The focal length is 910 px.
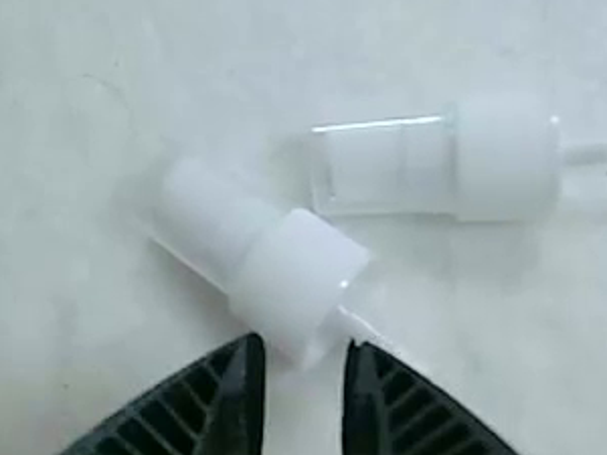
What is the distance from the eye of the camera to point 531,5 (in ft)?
0.600

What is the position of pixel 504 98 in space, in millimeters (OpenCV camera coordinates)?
(34, -22, 154)

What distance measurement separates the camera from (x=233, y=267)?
0.156 metres

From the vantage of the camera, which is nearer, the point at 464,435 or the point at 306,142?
the point at 464,435

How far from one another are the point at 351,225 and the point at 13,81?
8.0cm

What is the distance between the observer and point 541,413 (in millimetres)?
157

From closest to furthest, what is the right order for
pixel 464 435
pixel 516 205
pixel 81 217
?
pixel 464 435 < pixel 516 205 < pixel 81 217

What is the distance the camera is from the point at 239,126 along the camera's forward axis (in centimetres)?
18.4

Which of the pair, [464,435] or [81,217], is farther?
[81,217]

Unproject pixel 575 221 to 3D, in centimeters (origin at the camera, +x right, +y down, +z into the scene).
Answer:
(5.0, -0.1, 16.7)

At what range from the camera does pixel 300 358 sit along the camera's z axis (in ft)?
0.500

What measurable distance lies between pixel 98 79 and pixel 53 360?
59 millimetres

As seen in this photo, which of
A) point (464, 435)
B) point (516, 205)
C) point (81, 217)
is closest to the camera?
point (464, 435)

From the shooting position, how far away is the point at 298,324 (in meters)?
0.148

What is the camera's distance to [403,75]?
18.2cm

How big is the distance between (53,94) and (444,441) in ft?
0.389

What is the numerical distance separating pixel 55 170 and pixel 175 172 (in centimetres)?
3.2

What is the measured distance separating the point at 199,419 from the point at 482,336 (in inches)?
2.44

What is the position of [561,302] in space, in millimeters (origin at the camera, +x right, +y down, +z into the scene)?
(46, 13, 163)

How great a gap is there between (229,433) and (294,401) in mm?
42

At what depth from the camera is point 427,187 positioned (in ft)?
0.515

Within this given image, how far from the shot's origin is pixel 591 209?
16.7cm
